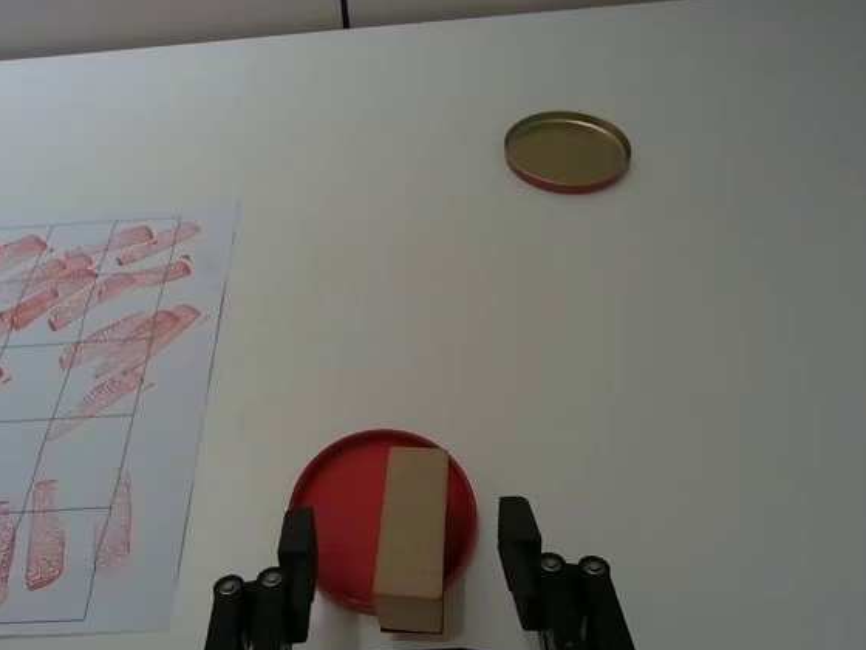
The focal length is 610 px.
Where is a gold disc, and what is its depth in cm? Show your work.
Location: (565, 149)
Edges: (504, 153), (630, 153)
Size in the image = 630 - 504 = 126 px
Actual size: about 6.7 cm
Distance = focal length * actual size / size in the image = 610 * 6.7 / 126 = 32.4 cm
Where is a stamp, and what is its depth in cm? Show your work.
Location: (415, 530)
Edges: (408, 631), (413, 449)
Size in the image = sqrt((413 - 408)^2 + (631 - 449)^2) = 182 px
Actual size: about 5.3 cm
Distance = focal length * actual size / size in the image = 610 * 5.3 / 182 = 17.8 cm
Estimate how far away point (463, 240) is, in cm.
29.9
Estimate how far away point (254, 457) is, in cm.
23.7
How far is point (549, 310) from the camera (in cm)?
27.4
